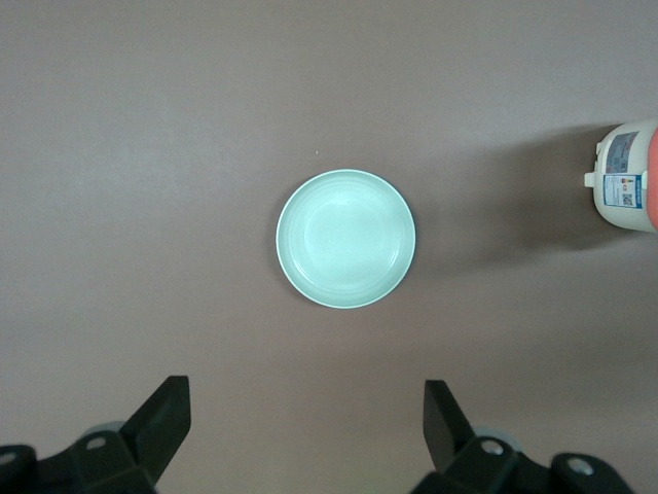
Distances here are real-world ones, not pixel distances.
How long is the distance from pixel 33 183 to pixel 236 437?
1.489ft

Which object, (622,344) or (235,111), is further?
(622,344)

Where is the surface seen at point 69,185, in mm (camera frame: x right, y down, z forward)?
(-353, -90, 533)

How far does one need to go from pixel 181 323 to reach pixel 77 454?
0.50 meters

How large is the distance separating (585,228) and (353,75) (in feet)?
1.24

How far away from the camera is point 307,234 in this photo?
543 mm

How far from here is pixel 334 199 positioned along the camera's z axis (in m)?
0.54

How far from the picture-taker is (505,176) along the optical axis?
53.5 centimetres

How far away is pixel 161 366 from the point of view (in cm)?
58.0

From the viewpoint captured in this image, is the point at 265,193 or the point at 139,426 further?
the point at 265,193

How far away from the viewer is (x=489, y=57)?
20.04 inches

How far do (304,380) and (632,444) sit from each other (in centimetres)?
50.3

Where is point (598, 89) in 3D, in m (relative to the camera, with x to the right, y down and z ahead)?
(0.348, -0.213, 0.516)

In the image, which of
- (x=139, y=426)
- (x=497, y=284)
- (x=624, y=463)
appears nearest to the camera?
(x=139, y=426)

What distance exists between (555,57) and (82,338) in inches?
29.41

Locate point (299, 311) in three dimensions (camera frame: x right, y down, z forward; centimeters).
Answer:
(-4.5, 8.3, 56.4)

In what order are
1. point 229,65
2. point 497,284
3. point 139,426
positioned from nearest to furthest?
1. point 139,426
2. point 229,65
3. point 497,284

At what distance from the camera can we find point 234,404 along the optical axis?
582mm

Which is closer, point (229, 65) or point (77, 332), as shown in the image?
point (229, 65)

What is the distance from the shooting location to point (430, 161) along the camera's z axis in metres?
0.53

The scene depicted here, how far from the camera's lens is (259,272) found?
556mm

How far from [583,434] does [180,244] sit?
0.65 m

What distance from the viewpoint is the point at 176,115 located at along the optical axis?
0.52 meters
